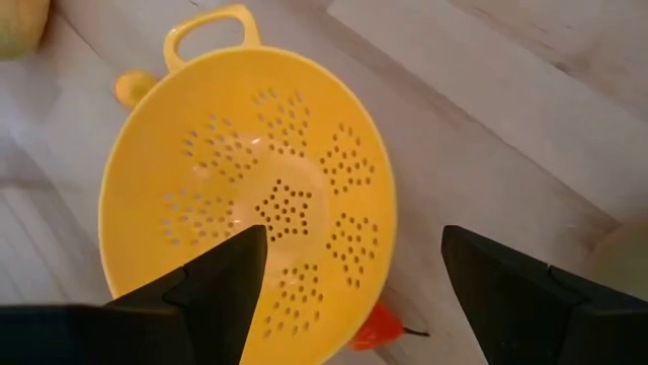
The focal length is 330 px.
fingers to the tiny red fruit near (379, 326) how far Answer: approx 0.081m
